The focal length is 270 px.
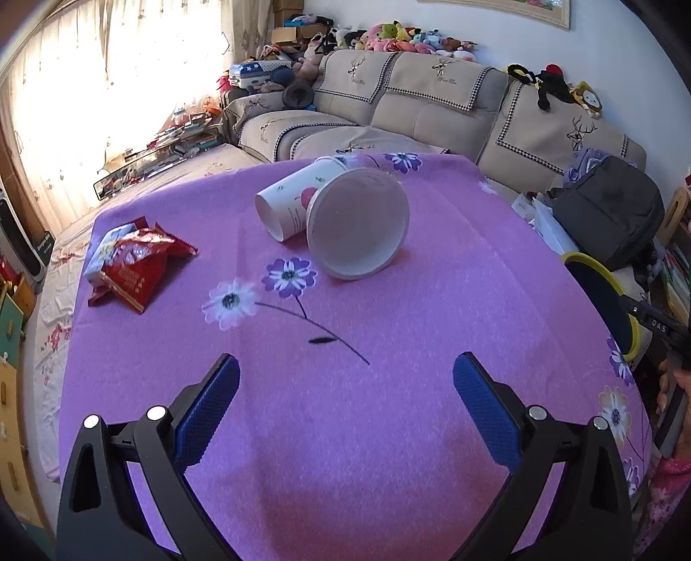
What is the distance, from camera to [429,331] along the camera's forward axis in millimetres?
200

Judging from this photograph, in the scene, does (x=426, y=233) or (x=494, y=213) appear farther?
(x=494, y=213)

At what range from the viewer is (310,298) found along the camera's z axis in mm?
217

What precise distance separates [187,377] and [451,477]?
197mm

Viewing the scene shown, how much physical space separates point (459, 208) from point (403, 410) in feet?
0.890

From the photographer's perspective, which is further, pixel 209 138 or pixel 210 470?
pixel 209 138

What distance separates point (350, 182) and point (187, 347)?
18.2 cm

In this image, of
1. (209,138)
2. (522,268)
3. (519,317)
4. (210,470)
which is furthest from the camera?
(209,138)

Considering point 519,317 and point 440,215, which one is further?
point 440,215

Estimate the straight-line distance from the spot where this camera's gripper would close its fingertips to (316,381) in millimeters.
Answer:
55

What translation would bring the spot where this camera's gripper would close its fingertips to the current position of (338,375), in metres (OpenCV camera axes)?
(-0.003, 0.028, 0.045)

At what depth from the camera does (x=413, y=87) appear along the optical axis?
1.157 m

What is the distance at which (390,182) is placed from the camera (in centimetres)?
20.3

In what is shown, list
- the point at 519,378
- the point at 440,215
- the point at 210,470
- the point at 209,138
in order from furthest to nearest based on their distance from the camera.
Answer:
1. the point at 209,138
2. the point at 440,215
3. the point at 519,378
4. the point at 210,470

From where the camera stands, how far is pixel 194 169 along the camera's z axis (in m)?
1.630

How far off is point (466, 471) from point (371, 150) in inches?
44.01

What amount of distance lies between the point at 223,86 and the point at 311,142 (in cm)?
157.9

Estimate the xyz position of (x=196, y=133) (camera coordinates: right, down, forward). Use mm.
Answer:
(-1288, -1326, 1795)

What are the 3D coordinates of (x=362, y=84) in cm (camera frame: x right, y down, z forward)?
(13.1, -131.0, 137.4)

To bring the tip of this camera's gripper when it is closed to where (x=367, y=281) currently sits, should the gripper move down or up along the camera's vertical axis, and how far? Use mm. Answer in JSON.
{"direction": "up", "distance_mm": 37}

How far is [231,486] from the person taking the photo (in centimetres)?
11.8

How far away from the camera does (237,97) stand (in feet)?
5.305

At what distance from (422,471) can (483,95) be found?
1.456m

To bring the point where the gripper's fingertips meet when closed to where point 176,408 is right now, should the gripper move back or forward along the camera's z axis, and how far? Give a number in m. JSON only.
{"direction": "back", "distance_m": 0.063}

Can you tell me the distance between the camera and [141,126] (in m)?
1.598

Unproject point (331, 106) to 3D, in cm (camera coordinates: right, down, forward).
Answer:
(-8.6, -128.8, 160.8)

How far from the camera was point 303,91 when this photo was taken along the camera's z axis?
1.636 metres
